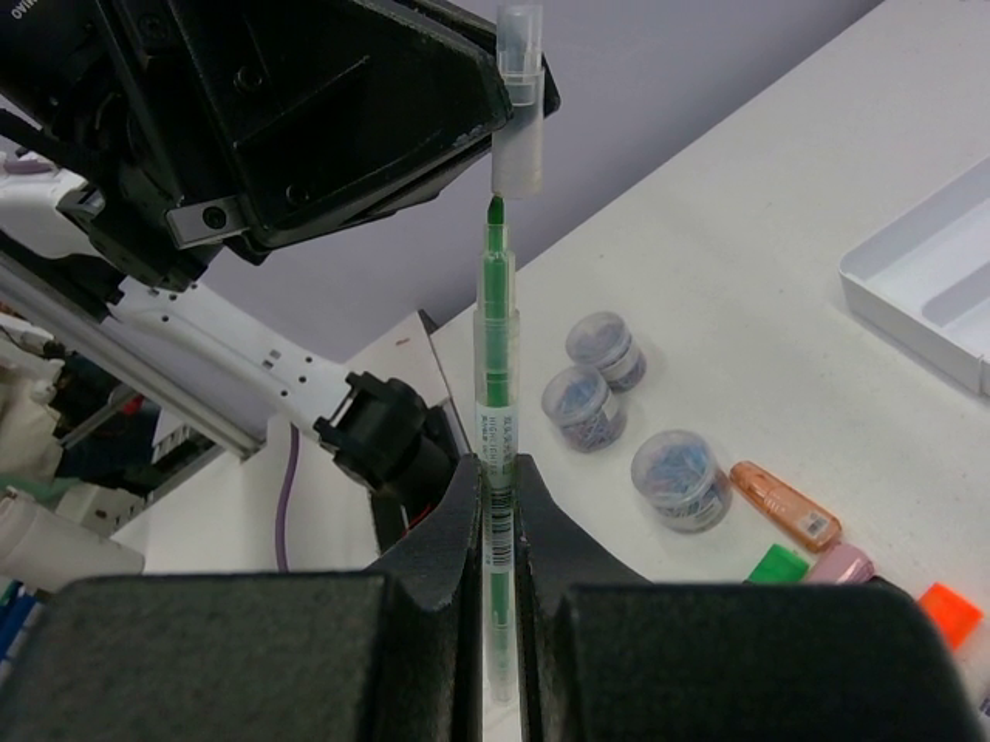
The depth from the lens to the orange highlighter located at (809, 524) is 15.5 inches.
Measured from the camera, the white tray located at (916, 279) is 18.4 inches away.
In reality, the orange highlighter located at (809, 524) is 1.0 inches wide.
